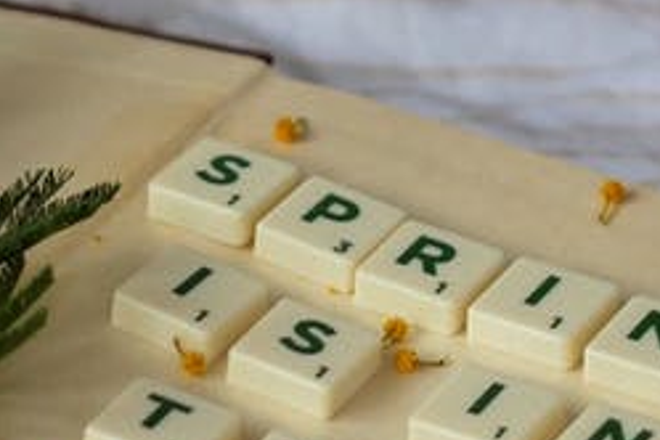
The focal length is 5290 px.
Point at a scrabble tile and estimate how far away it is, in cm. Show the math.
Position in the image: (483, 425)
Opposite edges: (409, 438), (568, 412)
Size in pixels = √((568 - 409)² + (438 - 412)²) = 161 px
Actual size ≈ 2.5 cm
Depth = focal length · actual size / size in pixels = 5290 · 2.5 / 161 = 82.1 cm
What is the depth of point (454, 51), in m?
0.980
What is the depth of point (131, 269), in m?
0.857
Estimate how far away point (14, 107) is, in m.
0.899
